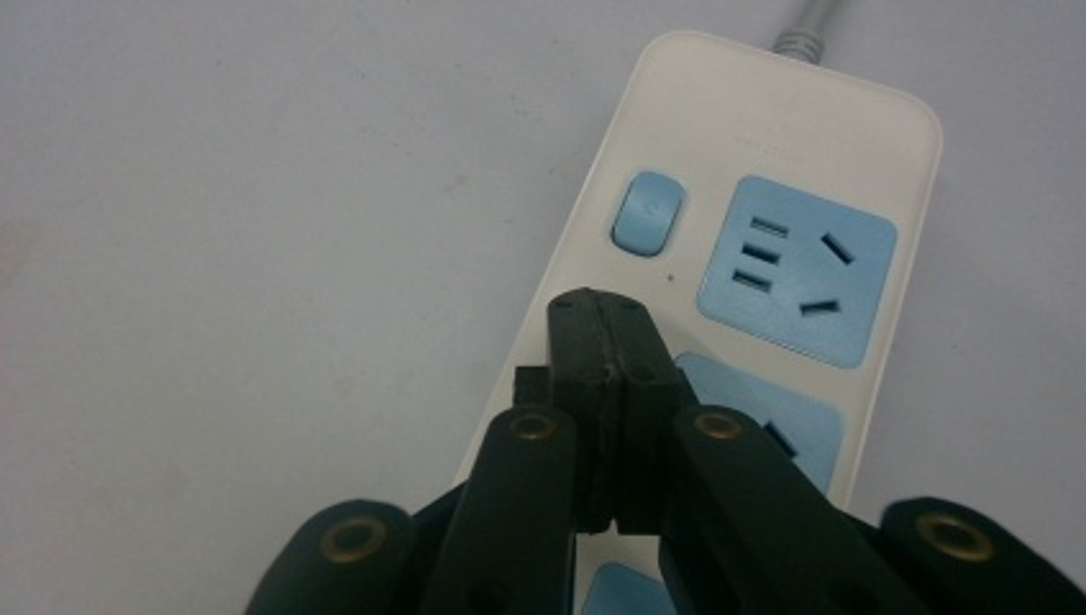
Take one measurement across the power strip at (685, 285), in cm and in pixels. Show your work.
Actual size: about 6.9 cm
Edges: (558, 249), (890, 344)
Size in pixels = sqrt((890 - 558)^2 + (344 - 249)^2) = 345 px
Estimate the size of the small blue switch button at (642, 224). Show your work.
Actual size: about 1.9 cm
Edges: (631, 253), (663, 175)
Size in pixels = sqrt((663 - 631)^2 + (253 - 175)^2) = 84 px
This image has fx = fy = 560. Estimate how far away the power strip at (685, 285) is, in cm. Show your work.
Depth = focal length * actual size / size in pixels = 560 * 6.9 / 345 = 11.2 cm
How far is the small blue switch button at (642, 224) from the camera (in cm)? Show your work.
Depth = focal length * actual size / size in pixels = 560 * 1.9 / 84 = 12.7 cm
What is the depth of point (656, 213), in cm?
11.7
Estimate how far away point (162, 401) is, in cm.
14.4
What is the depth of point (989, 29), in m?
0.158
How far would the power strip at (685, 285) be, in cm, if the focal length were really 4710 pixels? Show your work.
Depth = focal length * actual size / size in pixels = 4710 * 6.9 / 345 = 94.2 cm
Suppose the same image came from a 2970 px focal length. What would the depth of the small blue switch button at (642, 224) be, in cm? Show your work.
Depth = focal length * actual size / size in pixels = 2970 * 1.9 / 84 = 67.2 cm
